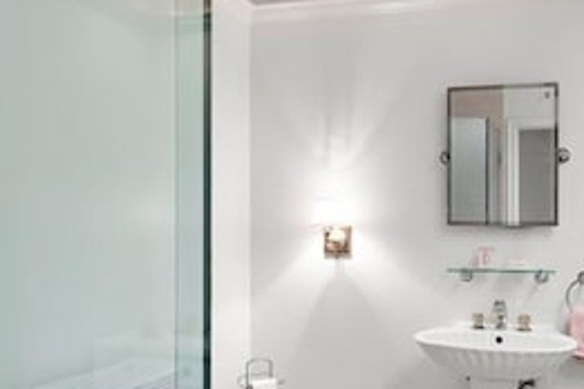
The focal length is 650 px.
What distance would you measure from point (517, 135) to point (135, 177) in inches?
66.5

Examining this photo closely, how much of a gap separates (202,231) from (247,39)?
203cm

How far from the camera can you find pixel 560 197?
2.68 metres

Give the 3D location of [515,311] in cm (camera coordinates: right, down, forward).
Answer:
(99, 52, 274)

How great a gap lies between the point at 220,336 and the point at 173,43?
173cm

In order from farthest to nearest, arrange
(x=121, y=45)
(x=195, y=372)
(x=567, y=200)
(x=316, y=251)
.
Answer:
(x=316, y=251), (x=567, y=200), (x=121, y=45), (x=195, y=372)

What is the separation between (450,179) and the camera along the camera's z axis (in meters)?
2.88

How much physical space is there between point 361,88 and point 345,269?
2.83 ft

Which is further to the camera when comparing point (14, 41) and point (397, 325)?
point (397, 325)

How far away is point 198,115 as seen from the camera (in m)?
1.53

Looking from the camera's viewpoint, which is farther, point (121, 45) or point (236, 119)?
point (236, 119)

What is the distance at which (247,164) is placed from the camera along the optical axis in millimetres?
3333

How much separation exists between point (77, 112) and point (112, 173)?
22 centimetres

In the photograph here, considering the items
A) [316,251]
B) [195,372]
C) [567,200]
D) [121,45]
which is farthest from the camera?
[316,251]

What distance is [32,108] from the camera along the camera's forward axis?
2.00 m

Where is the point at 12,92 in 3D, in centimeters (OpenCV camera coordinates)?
(-73, -27, 200)

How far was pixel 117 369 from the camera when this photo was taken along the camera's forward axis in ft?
6.13

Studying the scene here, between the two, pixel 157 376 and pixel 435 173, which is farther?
pixel 435 173

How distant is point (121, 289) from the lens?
1.88 metres

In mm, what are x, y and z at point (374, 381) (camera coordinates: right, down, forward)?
(400, 879, 3029)

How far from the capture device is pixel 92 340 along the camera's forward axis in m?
1.91

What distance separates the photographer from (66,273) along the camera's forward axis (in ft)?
6.42

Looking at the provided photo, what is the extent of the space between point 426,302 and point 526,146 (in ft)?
2.77
